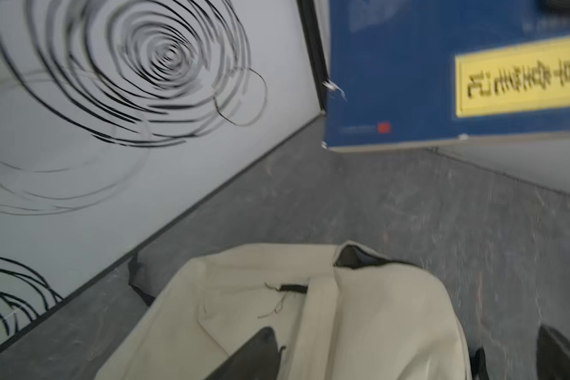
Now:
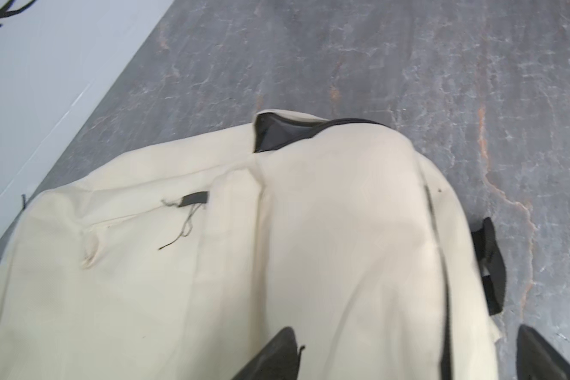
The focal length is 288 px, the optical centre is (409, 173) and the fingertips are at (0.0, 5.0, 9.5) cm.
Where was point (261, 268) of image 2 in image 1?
[333, 345]
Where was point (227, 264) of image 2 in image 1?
[316, 336]
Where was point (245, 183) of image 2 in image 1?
[331, 286]
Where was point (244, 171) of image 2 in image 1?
[332, 278]
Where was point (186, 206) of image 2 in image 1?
[282, 291]
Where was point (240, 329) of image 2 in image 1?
out of view
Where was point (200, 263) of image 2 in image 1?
[299, 332]
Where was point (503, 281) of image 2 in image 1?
out of view
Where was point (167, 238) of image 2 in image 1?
[265, 311]
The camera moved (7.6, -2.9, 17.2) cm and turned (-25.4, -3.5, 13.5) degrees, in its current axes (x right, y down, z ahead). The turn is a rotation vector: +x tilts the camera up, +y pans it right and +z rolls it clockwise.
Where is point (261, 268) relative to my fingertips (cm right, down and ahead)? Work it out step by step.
In image 1: (333, 345)
Lens distortion: small
Without the rotation = (333, 345) rotated by (25.4, 3.5, -13.5) degrees = (383, 209)
Parallax in x = 383 - 261 = 122 px
Pixels from centre = 383 - 409 = -26 px
Depth = (focal length * move right - pixels from centre * move ahead) / parallax = (288 * 7.6 - (-26) * 17.2) / 122 = (2188.8 - (-447.2)) / 122 = 2636 / 122 = 21.6 cm
Right of the camera: about -11.1 cm
Down from the camera: about 6.7 cm
Offset = (right, down, depth) - fingertips = (-11.1, 6.7, 21.6) - (0.0, 5.0, 9.5) = (-11.1, 1.7, 12.1) cm
Would the fingertips close on that exact spot? no
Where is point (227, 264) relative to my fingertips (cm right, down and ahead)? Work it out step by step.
In image 1: (316, 336)
Lens distortion: small
Without the rotation = (316, 336) rotated by (25.4, 3.5, -13.5) degrees = (367, 206)
Parallax in x = 367 - 227 = 140 px
Pixels from centre = 367 - 409 = -42 px
Depth = (focal length * move right - pixels from centre * move ahead) / parallax = (288 * 7.6 - (-42) * 17.2) / 140 = (2188.8 - (-722.4)) / 140 = 2911.2 / 140 = 20.8 cm
Right of the camera: about -13.1 cm
Down from the camera: about 6.1 cm
Offset = (right, down, depth) - fingertips = (-13.1, 6.1, 20.8) - (0.0, 5.0, 9.5) = (-13.1, 1.1, 11.3) cm
Would the fingertips close on that exact spot? no
